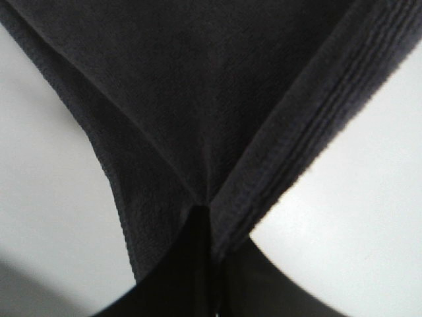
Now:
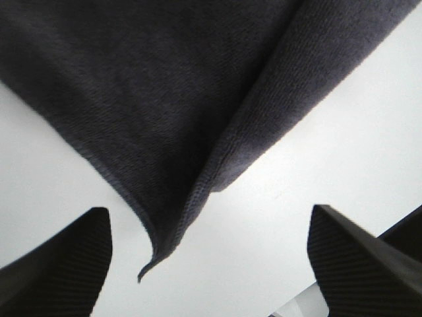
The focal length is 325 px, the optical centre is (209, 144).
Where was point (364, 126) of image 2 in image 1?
out of view
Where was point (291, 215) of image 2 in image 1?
[385, 273]
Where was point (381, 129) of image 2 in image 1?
out of view
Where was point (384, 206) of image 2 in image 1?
out of view
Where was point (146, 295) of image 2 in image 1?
out of view
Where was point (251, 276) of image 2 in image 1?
out of view
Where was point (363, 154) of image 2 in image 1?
out of view
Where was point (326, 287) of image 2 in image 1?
on the gripper
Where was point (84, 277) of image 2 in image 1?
on the gripper
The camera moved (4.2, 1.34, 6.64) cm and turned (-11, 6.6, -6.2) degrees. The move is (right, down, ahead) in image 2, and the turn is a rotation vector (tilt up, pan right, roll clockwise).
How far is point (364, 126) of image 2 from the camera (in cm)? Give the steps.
In image 1: out of view, so can't triangulate
Depth ≈ 18.9 cm
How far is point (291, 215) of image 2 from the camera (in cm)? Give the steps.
In image 1: (385, 273)
Lens distortion: small
Corrected for the turn = (385, 273) rotated by (11, -6.6, 6.2) degrees = (321, 215)
Disparity in x = 321 − 291 = 30 px
Pixels from centre = 321 − 209 = 112 px
Depth = (focal length × move right − pixels from centre × move ahead) ÷ disparity = (325 × 4.2 − 112 × 6.64) ÷ 30 = (1365 − 743.68) ÷ 30 = 621.32 ÷ 30 = 20.7 cm
